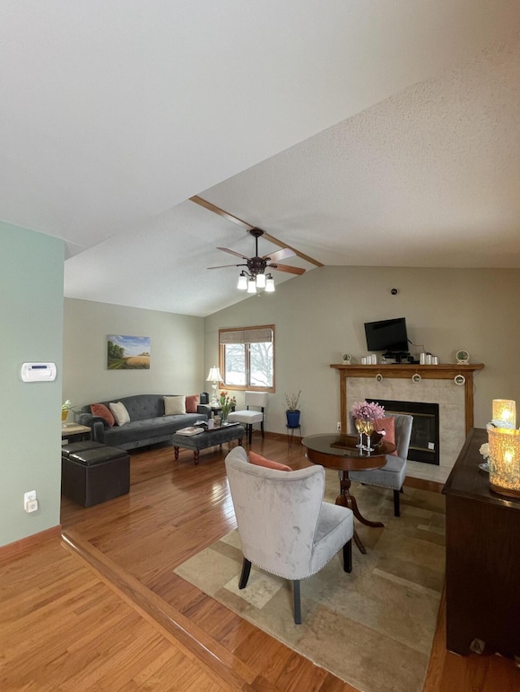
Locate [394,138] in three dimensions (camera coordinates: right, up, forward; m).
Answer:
(0.83, 1.26, 1.96)

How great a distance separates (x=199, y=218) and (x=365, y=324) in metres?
3.01

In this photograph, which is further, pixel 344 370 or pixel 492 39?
pixel 344 370

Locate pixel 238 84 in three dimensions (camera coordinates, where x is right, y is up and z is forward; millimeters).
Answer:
(-89, 1092, 1372)

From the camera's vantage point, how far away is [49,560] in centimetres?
234

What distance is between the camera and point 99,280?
16.1 feet

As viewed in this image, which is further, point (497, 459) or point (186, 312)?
point (186, 312)

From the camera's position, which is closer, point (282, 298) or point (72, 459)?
point (72, 459)

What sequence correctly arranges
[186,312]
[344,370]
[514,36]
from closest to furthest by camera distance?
[514,36] → [344,370] → [186,312]

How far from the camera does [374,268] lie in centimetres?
522

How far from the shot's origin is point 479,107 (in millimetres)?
1570

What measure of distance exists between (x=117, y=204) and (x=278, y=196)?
1.55 meters

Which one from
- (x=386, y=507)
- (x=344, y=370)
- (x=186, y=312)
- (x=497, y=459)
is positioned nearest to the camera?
(x=497, y=459)

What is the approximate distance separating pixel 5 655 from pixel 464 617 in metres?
2.28

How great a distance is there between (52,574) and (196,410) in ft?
14.6

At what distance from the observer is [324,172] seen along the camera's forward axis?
8.39ft

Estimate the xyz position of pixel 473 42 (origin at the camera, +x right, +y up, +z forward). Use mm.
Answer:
(827, 1168, 1239)

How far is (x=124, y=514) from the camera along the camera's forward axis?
120 inches

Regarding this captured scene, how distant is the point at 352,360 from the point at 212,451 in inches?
112

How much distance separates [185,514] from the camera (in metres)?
3.05

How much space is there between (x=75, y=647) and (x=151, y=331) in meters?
5.43

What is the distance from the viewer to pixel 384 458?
2418 mm

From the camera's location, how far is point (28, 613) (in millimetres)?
1850
